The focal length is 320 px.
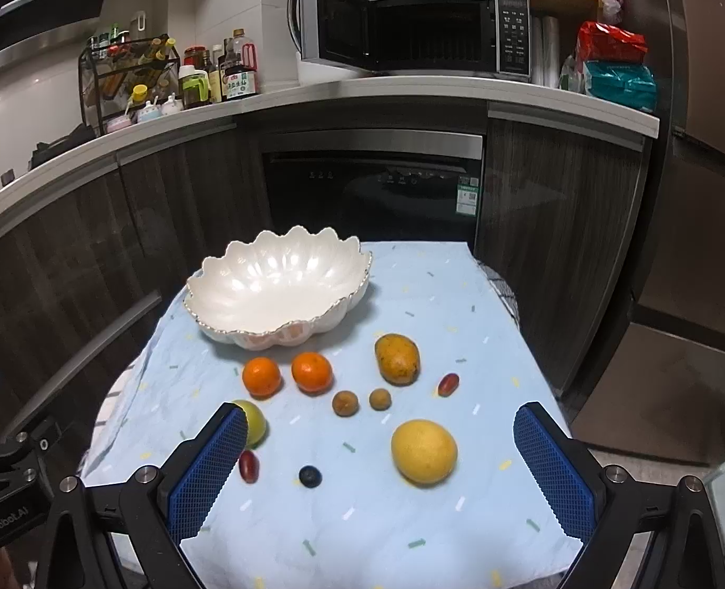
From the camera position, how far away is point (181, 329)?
17.75 inches

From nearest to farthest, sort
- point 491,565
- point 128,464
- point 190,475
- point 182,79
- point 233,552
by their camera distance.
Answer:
point 190,475 < point 491,565 < point 233,552 < point 128,464 < point 182,79

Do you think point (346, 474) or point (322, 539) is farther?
point (346, 474)

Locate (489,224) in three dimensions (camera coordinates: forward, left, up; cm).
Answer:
(63.1, -26.3, 14.9)

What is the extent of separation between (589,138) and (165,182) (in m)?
0.884

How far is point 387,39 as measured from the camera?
2.248 feet

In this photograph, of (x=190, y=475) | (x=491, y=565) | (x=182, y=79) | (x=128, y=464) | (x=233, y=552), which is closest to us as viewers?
(x=190, y=475)

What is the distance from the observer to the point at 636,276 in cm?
45.2

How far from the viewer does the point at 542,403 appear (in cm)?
29.8

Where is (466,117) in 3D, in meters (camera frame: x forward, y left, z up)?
(0.535, -0.194, 0.344)

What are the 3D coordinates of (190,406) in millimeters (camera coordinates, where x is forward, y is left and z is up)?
(333, 209, -131)

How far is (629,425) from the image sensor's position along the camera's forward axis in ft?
1.804

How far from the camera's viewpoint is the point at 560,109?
41.2 cm

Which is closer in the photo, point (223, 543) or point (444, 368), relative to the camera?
point (223, 543)

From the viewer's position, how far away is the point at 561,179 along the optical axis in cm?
50.3

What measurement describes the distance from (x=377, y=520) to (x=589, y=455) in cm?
22.0

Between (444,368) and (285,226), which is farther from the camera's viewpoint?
(285,226)

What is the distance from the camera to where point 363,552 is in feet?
0.650

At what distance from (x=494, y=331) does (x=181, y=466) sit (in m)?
0.407

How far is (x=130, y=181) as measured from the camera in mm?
533

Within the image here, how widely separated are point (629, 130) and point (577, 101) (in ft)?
0.381

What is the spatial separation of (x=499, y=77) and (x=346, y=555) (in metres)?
0.939

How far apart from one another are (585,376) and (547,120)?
23.13 inches
